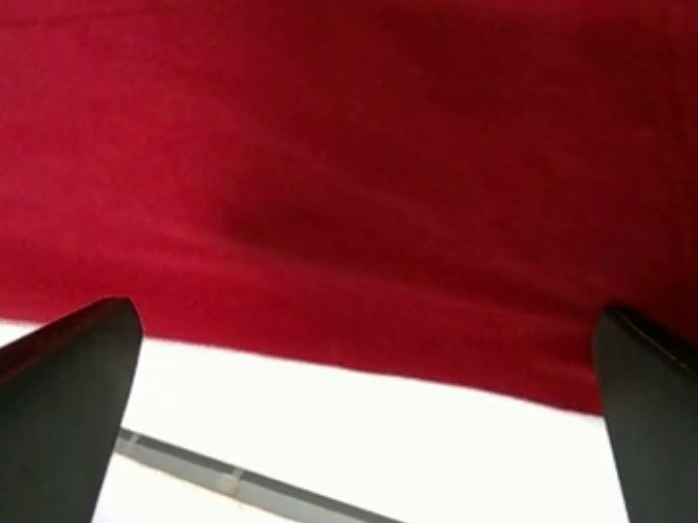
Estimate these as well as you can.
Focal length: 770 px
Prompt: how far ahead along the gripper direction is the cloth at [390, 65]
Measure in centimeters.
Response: roughly 1.9 cm

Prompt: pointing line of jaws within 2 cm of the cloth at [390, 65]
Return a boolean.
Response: false

